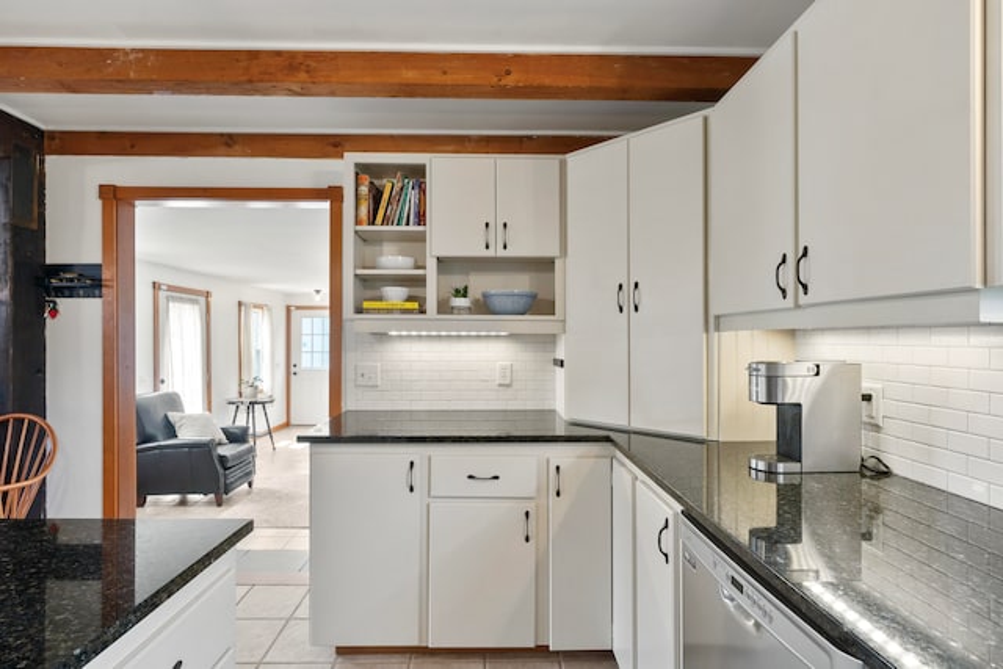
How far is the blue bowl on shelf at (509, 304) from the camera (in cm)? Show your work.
Opposite edges: (482, 297), (536, 297)
Physical size ≈ 26.0 cm
Apparent size = 536 − 482 = 54 px
Focal length ≈ 560 px
Depth = focal length × physical size / apparent size = 560 × 26.0 / 54 = 269.6 cm
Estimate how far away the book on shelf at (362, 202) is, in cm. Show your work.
Opposite edges: (362, 173), (362, 226)
Physical size ≈ 25.1 cm
Apparent size = 226 − 173 = 53 px
Depth = focal length × physical size / apparent size = 560 × 25.1 / 53 = 265.2 cm
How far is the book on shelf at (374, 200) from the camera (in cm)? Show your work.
Opposite edges: (376, 180), (374, 225)
Physical size ≈ 22.2 cm
Apparent size = √((376 − 374)² + (225 − 180)²) = 45 px
Depth = focal length × physical size / apparent size = 560 × 22.2 / 45 = 276.3 cm
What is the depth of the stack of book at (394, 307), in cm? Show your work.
Opposite edges: (361, 306), (420, 306)
Physical size ≈ 28.4 cm
Apparent size = 420 − 361 = 59 px
Depth = focal length × physical size / apparent size = 560 × 28.4 / 59 = 269.6 cm
